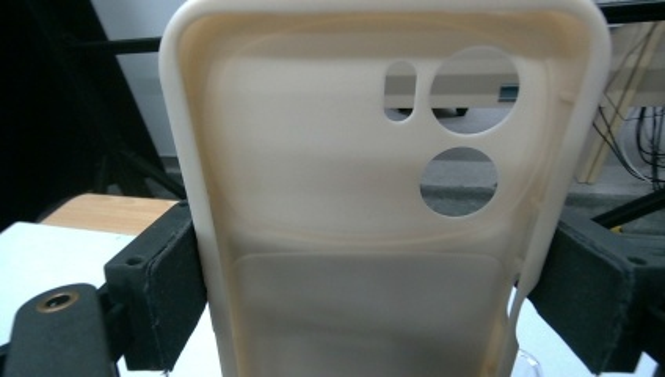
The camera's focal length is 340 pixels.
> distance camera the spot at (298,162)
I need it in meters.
0.069 meters
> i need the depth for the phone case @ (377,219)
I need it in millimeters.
74 millimeters
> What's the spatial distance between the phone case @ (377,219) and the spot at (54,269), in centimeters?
50.1 centimeters
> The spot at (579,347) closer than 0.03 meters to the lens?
no
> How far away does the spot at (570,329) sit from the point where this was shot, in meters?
0.072 meters
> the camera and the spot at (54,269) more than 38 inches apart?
no
